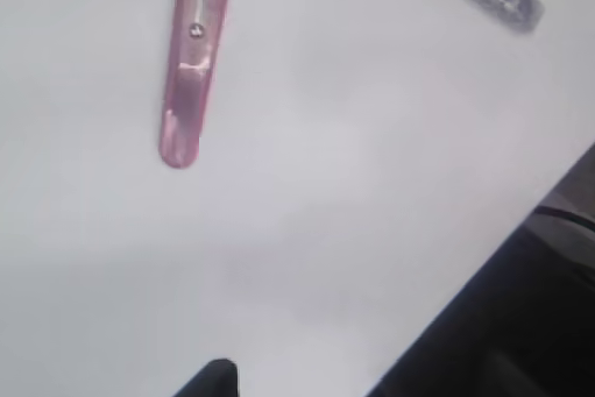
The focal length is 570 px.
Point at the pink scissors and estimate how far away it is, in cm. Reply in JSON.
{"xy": [199, 6], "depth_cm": 22.0}
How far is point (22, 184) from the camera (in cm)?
21.8
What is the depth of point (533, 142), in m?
0.272
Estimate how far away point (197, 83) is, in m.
0.224
